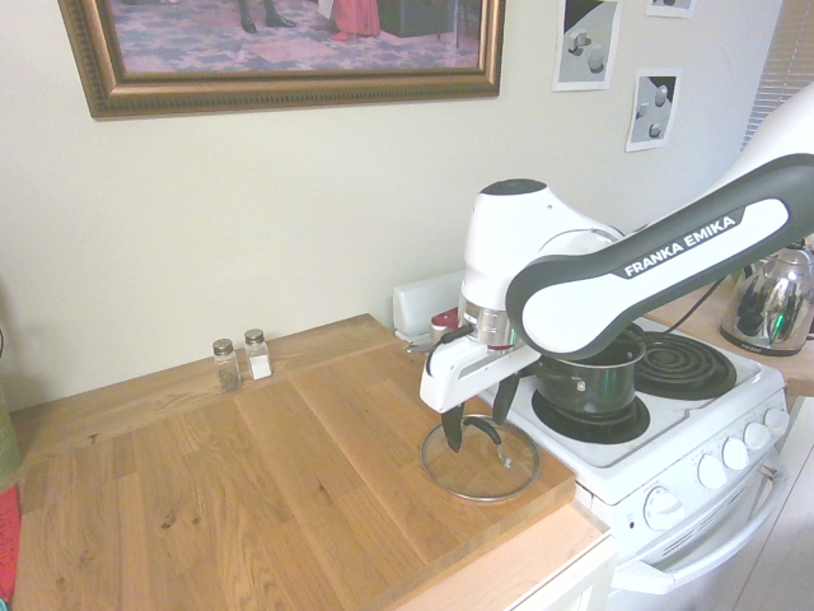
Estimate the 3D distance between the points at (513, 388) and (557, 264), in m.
0.299
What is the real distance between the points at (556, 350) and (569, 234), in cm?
12.9
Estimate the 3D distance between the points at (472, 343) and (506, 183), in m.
0.181
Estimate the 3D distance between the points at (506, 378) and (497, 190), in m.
0.272
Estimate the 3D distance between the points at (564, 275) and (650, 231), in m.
0.073
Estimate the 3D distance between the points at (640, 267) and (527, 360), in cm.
28.9
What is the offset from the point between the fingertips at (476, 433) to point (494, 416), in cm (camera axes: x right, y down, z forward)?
2.9, -1.8, 2.4
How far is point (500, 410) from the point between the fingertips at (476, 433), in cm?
4.7
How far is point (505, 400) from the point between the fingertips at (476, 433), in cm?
6.1
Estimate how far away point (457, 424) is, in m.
0.635
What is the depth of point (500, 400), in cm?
70.3
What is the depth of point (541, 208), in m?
0.510
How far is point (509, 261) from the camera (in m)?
0.528
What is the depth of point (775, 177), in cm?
35.5
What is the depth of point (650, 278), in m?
0.402
